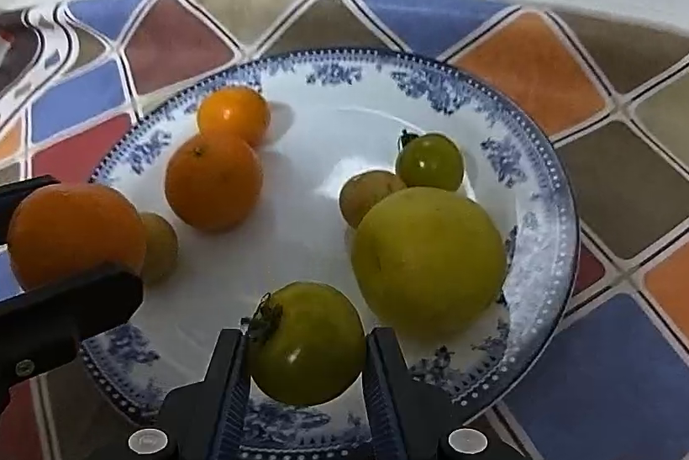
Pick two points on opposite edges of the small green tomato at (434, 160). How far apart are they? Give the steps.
Physical span: about 2.8 cm
Opposite edges: (397, 157), (463, 164)
Apparent span = sqrt((463 - 397)^2 + (164 - 157)^2) = 66 px
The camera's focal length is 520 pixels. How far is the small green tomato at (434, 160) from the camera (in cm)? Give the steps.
Depth = focal length * physical span / apparent span = 520 * 2.8 / 66 = 22.1 cm
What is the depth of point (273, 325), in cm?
11.0
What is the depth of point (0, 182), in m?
0.28
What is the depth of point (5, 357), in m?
0.10
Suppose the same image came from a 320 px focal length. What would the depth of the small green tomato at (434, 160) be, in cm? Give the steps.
Depth = focal length * physical span / apparent span = 320 * 2.8 / 66 = 13.6 cm
